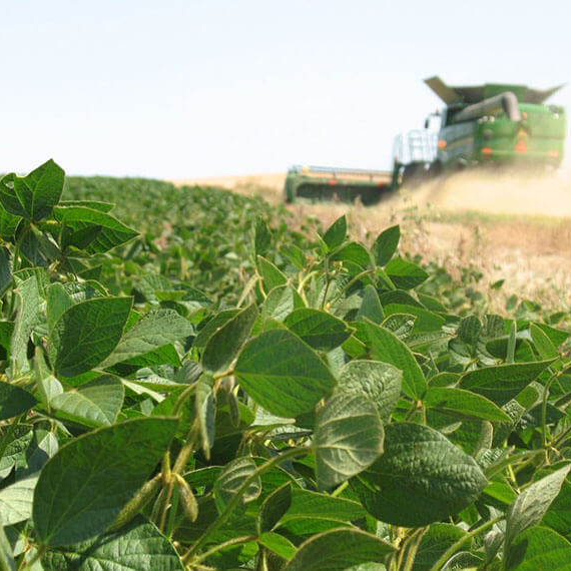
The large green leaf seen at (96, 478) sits 61.3 cm from the camera.
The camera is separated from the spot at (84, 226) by 68.3 cm.
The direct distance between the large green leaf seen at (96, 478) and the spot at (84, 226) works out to 17.6 cm.
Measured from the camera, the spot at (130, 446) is 61.1 cm away.
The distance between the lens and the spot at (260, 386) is 62.4 cm.
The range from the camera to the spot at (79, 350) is 63.9 cm.
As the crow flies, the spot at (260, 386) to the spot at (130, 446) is 8.8 cm.
